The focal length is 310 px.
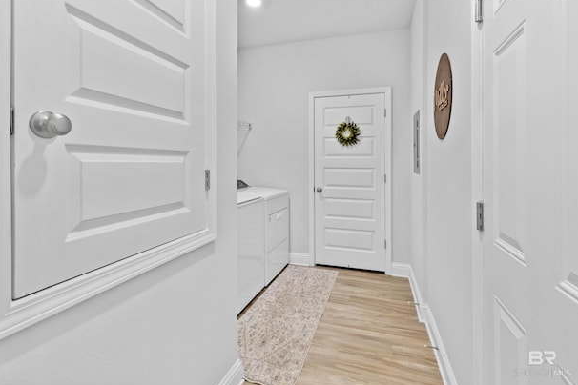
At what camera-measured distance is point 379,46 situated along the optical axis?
3376 millimetres

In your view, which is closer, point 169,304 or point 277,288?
point 169,304

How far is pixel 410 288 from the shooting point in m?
3.04

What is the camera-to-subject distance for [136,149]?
947 millimetres

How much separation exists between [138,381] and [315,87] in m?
3.30

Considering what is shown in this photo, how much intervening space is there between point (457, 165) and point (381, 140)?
6.64 ft

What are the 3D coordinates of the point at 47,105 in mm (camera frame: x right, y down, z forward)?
(-545, -197, 688)

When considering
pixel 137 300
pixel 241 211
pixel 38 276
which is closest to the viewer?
pixel 38 276

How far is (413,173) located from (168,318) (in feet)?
8.68

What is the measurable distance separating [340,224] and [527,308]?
2809mm

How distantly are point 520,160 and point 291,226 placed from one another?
306 centimetres

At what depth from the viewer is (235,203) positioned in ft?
5.30

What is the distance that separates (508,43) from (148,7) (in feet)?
3.65

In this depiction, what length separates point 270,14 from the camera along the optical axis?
9.86 feet

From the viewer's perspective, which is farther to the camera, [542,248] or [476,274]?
[476,274]

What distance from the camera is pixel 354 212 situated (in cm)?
354

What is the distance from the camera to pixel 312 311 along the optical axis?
8.35 feet

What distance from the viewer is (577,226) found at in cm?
59

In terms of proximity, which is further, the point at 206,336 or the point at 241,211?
the point at 241,211

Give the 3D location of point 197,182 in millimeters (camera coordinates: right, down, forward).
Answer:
(-373, -42, 1257)

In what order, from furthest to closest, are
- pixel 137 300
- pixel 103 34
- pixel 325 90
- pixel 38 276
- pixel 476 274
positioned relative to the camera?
pixel 325 90 → pixel 476 274 → pixel 137 300 → pixel 103 34 → pixel 38 276

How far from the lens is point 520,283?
2.71ft

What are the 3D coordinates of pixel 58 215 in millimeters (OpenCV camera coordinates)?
(-544, 55, 724)
